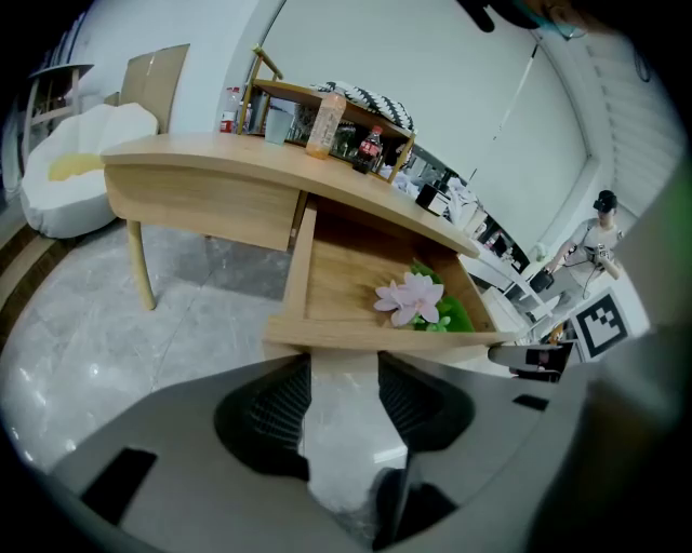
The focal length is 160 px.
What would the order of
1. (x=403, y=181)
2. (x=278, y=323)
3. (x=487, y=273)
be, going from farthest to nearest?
(x=487, y=273), (x=403, y=181), (x=278, y=323)

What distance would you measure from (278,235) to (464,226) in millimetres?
1372

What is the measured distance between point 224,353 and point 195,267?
0.37 meters

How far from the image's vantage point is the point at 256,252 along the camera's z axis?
0.68 m

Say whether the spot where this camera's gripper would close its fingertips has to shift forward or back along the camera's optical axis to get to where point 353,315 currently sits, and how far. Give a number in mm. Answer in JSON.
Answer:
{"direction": "forward", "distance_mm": 93}

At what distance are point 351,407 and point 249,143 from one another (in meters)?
0.74

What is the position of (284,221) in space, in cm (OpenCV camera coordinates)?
(-9.4, -8.6, 23.8)

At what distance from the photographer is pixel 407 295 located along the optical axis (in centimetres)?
17.3

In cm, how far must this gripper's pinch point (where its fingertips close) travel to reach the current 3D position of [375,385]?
46.7

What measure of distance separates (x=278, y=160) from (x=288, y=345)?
254mm

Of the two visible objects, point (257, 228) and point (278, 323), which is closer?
point (278, 323)

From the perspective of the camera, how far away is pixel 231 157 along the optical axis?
0.489 ft

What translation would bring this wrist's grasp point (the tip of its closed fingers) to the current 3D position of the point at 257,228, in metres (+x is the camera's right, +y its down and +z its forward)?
(-0.148, -0.131, 0.128)

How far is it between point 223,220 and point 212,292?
1.280ft

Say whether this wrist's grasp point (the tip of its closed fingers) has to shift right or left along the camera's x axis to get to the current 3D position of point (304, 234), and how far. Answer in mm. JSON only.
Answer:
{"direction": "left", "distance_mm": 51}

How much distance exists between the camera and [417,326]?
0.590ft

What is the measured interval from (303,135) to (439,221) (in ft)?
2.79

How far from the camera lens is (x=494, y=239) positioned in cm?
125.1

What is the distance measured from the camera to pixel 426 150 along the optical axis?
0.90 meters

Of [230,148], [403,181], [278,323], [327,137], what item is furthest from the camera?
[403,181]

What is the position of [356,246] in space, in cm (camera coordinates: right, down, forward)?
(2.1, -5.8, 31.2)

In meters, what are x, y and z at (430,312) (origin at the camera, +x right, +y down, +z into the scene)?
(0.088, 0.037, 0.155)

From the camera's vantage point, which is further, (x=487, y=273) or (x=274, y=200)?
(x=487, y=273)

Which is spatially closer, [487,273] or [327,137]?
[327,137]

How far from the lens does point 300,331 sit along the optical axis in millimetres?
91

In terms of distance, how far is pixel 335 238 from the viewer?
30.4 cm

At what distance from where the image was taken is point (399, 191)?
20.51 inches
